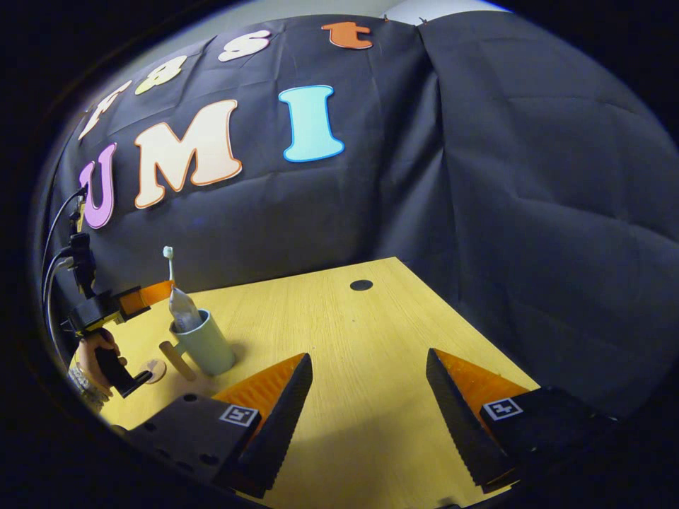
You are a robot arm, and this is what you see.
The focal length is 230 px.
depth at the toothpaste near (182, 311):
0.263m
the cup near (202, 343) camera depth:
0.271m
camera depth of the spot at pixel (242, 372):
0.291m
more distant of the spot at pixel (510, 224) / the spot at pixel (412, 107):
The spot at pixel (412, 107)
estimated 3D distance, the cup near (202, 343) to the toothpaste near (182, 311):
0.062m
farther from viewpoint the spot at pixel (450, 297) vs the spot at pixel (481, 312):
The spot at pixel (450, 297)
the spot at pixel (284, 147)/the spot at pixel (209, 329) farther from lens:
The spot at pixel (284, 147)
